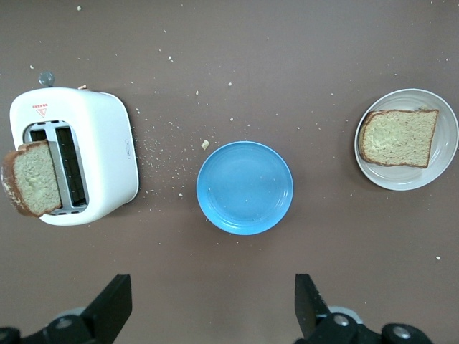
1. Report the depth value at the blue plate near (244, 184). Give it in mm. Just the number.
587
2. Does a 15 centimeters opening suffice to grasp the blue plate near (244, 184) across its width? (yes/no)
No
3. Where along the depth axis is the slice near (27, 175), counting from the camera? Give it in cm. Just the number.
39.1
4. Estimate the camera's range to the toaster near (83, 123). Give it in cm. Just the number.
42.4
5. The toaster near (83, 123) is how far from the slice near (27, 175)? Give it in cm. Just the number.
10.6
